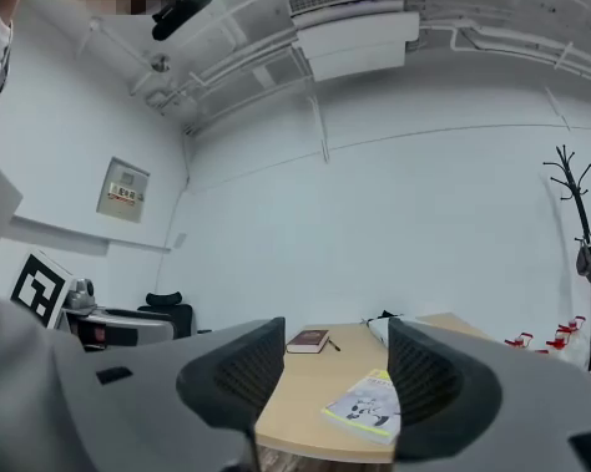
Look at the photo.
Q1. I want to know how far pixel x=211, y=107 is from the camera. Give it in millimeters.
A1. Its depth is about 1989 mm.

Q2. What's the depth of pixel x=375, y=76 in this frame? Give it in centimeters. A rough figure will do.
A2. The camera is 138 cm from pixel x=375, y=76.

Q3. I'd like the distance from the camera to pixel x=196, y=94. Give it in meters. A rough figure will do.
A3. About 1.69 m.

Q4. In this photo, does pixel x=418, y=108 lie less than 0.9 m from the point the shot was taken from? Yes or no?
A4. no

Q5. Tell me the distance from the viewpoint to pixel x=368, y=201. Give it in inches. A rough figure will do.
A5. It's 49 in away.

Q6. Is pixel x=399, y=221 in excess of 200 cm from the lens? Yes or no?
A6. no

